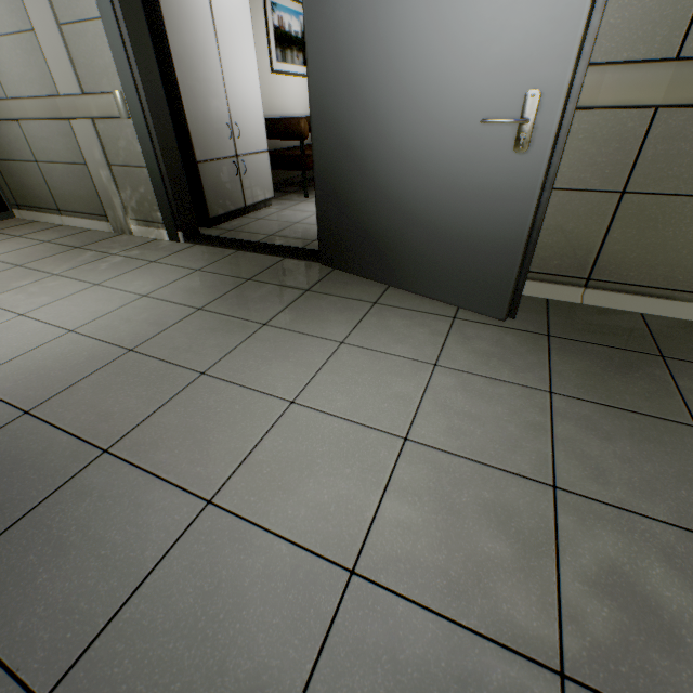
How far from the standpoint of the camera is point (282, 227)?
12.2 feet

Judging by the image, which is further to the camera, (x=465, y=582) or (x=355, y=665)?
(x=465, y=582)

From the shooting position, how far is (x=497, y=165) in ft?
5.34

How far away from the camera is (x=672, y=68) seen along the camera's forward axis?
1.51m

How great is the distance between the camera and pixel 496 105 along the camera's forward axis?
5.02 ft

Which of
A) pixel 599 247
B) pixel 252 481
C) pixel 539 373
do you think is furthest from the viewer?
pixel 599 247

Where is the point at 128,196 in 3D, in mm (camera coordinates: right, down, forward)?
(-2123, -1459, 3371)

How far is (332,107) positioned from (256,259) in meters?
1.31

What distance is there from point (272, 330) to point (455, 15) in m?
1.67

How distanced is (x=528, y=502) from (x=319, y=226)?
2.15 metres

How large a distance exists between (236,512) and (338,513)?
1.04ft

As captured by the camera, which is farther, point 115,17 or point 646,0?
point 115,17

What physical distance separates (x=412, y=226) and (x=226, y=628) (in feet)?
6.47

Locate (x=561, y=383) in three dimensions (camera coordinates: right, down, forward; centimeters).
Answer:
(96, 17, 155)

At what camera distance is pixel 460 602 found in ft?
2.86

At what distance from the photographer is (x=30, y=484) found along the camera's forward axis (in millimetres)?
1176

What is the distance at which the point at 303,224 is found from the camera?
12.5ft

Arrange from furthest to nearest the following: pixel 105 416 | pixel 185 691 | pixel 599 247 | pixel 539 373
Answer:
pixel 599 247
pixel 539 373
pixel 105 416
pixel 185 691

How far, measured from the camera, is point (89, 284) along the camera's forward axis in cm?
257

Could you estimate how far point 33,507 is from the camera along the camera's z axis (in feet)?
3.63

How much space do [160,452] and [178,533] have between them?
352mm

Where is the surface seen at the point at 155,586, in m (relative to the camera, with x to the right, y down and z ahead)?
(-0.50, 0.63, 0.91)

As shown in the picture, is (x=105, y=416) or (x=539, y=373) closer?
(x=105, y=416)
